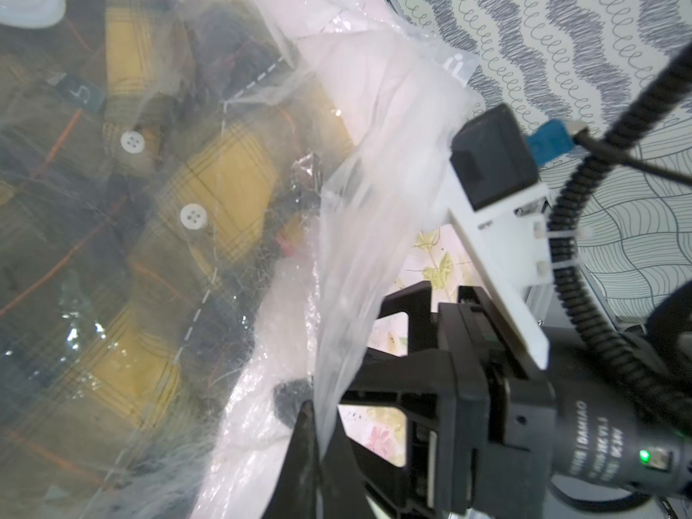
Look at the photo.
> Going by depth from the camera, is pixel (628, 301) the nearer one relative to pixel (464, 373)? True or false?
False
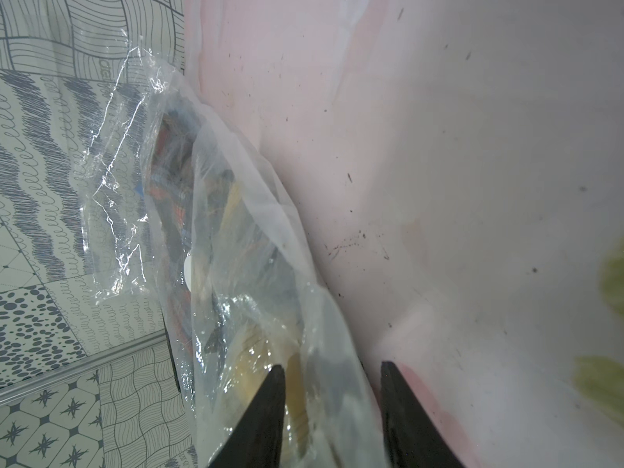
> Going by depth from the camera, is pixel (53, 229) the nearer one relative to pixel (28, 140)? True or false?
False
